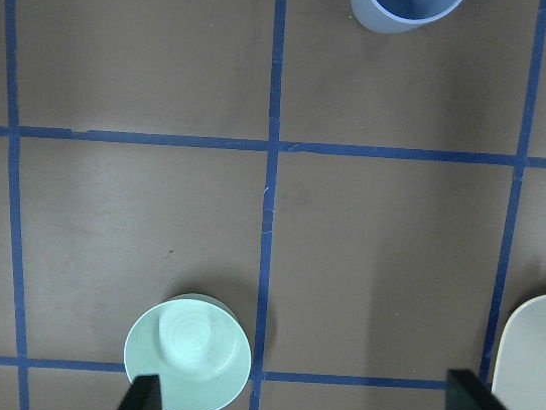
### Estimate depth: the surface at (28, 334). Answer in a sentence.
The camera is separated from the surface at (28, 334) by 0.474 metres.

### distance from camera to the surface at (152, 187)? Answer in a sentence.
The camera sees the surface at (152, 187) at a depth of 0.446 metres.

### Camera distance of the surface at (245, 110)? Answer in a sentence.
The z-distance from the camera to the surface at (245, 110) is 0.434 metres.

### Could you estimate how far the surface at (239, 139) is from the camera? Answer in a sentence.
The distance from the camera to the surface at (239, 139) is 0.439 metres.

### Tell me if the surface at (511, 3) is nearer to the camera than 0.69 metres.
Yes.

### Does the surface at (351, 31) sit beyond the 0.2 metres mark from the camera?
Yes.

